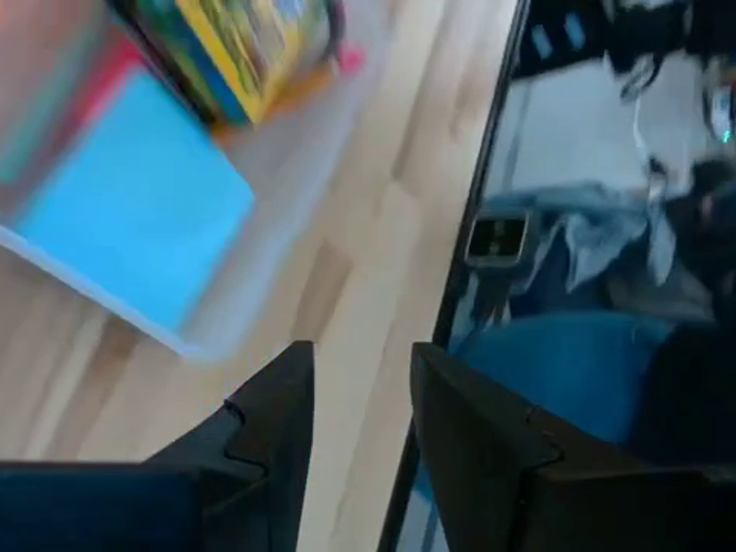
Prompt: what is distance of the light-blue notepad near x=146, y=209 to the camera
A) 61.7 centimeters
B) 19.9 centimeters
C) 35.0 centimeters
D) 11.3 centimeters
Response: B

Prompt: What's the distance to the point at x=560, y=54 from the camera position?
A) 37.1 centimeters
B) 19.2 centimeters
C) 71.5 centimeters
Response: C

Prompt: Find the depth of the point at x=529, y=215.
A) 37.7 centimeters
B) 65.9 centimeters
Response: A

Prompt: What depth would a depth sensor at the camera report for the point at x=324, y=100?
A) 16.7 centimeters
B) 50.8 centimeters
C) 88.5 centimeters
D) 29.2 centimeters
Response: D

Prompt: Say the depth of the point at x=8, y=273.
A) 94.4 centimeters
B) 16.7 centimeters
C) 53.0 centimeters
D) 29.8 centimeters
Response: B

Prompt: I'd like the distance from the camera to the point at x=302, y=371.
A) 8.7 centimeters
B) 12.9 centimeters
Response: A

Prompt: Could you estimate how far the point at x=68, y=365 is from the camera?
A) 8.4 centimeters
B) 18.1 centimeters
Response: B

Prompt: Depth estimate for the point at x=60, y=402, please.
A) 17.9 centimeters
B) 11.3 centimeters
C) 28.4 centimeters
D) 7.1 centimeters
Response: A

